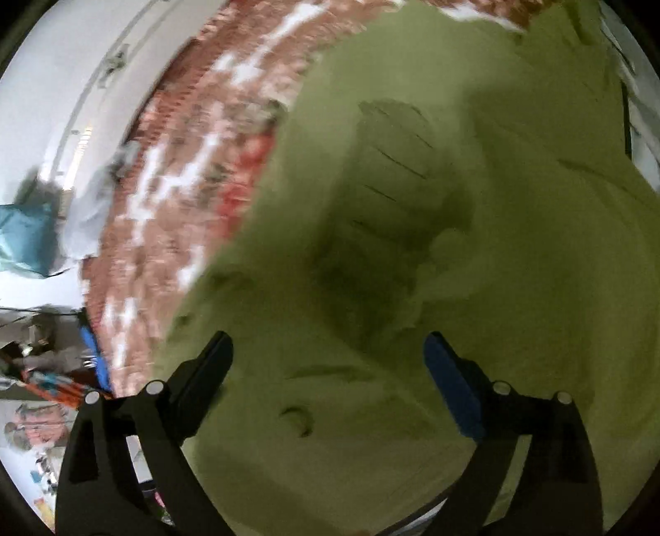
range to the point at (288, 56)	9.4 inches.
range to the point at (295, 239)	7.2 inches.
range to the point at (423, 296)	5.6 inches.
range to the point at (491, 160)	5.0 inches.
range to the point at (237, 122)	10.1 inches.
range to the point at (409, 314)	5.7 inches.
